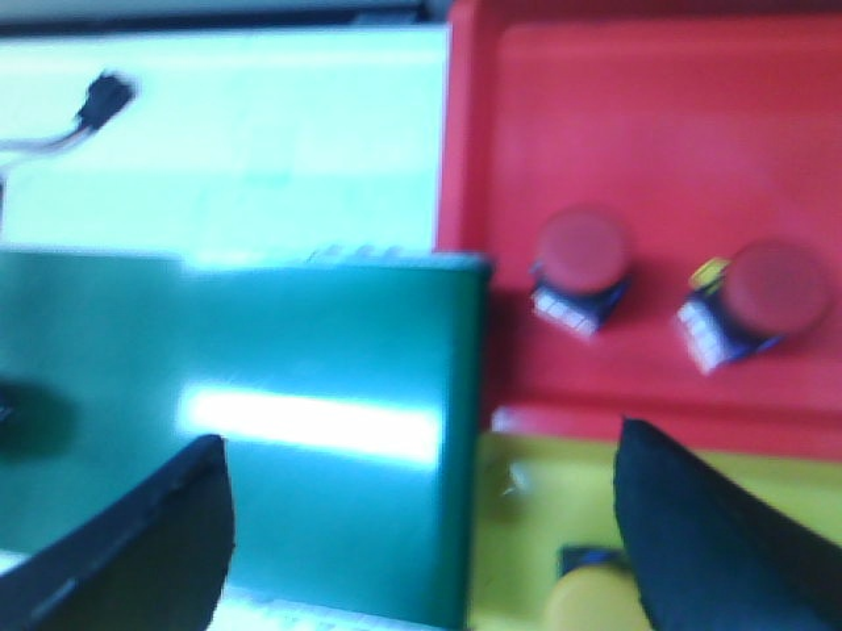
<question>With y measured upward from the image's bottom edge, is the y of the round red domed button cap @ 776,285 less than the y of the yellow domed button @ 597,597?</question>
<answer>No.</answer>
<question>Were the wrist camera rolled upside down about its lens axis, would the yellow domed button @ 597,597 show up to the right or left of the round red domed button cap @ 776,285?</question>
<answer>Right.</answer>
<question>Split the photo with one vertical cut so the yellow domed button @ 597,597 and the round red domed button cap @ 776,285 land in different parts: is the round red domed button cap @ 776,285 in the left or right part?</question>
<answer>Right.</answer>
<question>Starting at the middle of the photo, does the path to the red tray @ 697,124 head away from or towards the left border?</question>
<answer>Away from.</answer>
